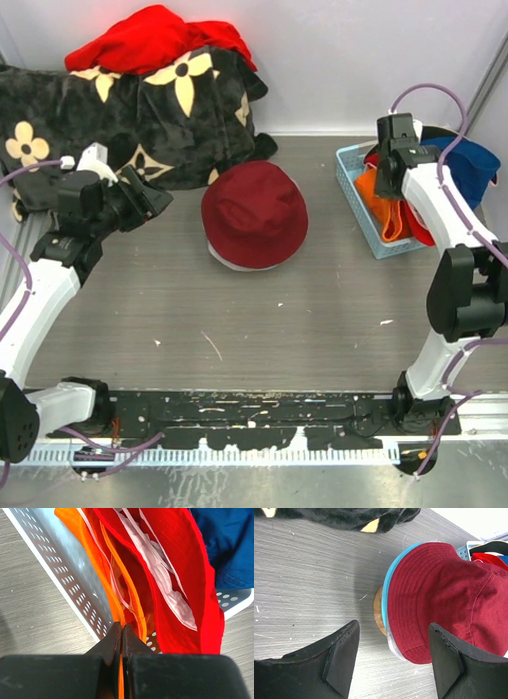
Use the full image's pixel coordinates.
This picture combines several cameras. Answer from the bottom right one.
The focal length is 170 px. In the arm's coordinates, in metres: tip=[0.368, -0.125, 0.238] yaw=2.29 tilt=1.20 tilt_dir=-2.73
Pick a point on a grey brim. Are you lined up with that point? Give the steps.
Grey brim: at (395, 649)
Where the gripper would land if it went straight down: (321, 634)
Offset right in the image ≈ 0.102 m
Offset up in the image ≈ -0.027 m
Image right, in the arm's axes = (cos(yaw), sin(yaw)) = (cos(2.29), sin(2.29)) = (-0.659, 0.752)
Image up, in the arm's axes = (-sin(yaw), cos(yaw)) = (-0.752, -0.659)
Move = offset right · image right + offset up · image up = 0.102 · (-0.659, 0.752) + (-0.027) · (-0.752, -0.659) = (-0.047, 0.094) m
Target = tip + move = (0.368, -0.125) + (-0.047, 0.094) = (0.321, -0.031) m
Distance to move = √((-0.047)² + 0.094²) = 0.105 m
Lined up (within 0.02 m)? 0.105 ≥ 0.02, so no
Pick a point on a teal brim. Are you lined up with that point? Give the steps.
Teal brim: at (387, 589)
Where the gripper would land if it went straight down: (321, 634)
Offset right in the image ≈ 0.067 m
Offset up in the image ≈ 0.072 m
Image right, in the arm's axes = (cos(yaw), sin(yaw)) = (cos(2.29), sin(2.29)) = (-0.659, 0.752)
Image up, in the arm's axes = (-sin(yaw), cos(yaw)) = (-0.752, -0.659)
Move = offset right · image right + offset up · image up = 0.067 · (-0.659, 0.752) + 0.072 · (-0.752, -0.659) = (-0.098, 0.003) m
Target = tip + move = (0.368, -0.125) + (-0.098, 0.003) = (0.270, -0.122) m
Distance to move = √((-0.098)² + 0.003²) = 0.098 m
Lined up (within 0.02 m)? 0.098 ≥ 0.02, so no
